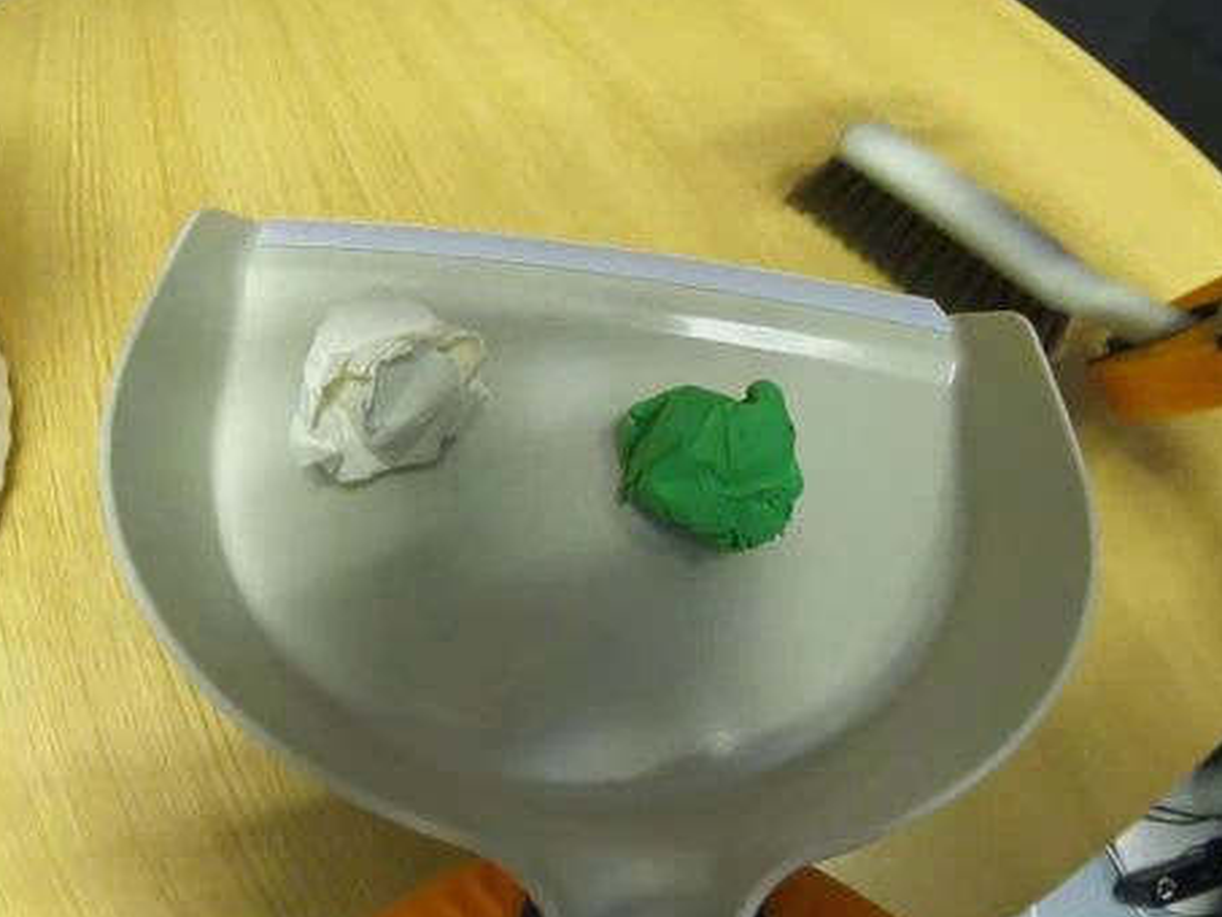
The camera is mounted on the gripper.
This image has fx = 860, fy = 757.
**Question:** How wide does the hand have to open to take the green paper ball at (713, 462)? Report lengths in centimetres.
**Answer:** Something like 3.7cm.

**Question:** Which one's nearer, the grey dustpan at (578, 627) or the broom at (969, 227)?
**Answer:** That would be the grey dustpan.

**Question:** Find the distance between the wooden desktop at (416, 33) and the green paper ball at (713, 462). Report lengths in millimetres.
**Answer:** 338mm or so.

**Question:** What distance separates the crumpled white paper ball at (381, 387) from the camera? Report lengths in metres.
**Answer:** 0.165m from the camera.

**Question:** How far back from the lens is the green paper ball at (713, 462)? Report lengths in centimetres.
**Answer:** It's roughly 17.1cm from the lens.

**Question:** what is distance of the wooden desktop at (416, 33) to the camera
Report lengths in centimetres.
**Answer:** About 35.7cm.

